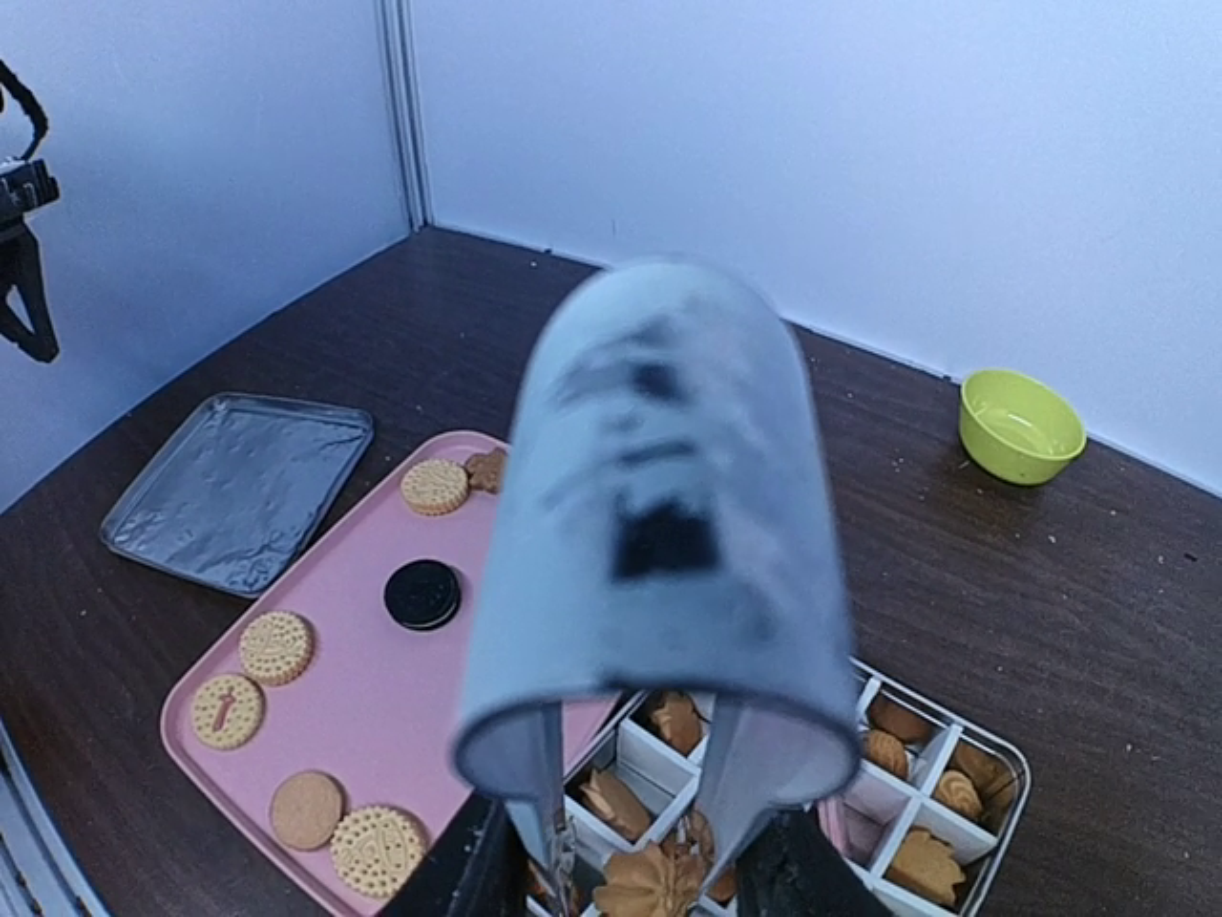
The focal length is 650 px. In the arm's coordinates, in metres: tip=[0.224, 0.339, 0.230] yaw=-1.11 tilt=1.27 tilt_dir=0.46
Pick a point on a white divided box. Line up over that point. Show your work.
White divided box: at (993, 765)
Going straight down, the gripper lands: below the image
Error right in the image ≈ 0.181 m
Error up in the image ≈ 0.061 m
Image right, in the arm's axes = (cos(yaw), sin(yaw)) = (cos(-1.11), sin(-1.11)) = (0.445, -0.896)
Image up, in the arm's axes = (-sin(yaw), cos(yaw)) = (0.896, 0.445)
Move = error right · image right + error up · image up = 0.181 · (0.445, -0.896) + 0.061 · (0.896, 0.445) = (0.135, -0.135) m
Goal = tip + move = (0.224, 0.339) + (0.135, -0.135) = (0.359, 0.204) m
Length of the move = √(0.135² + (-0.135)²) = 0.191 m
Lined up before the move (within 0.02 m)? 0.191 ≥ 0.02, so no
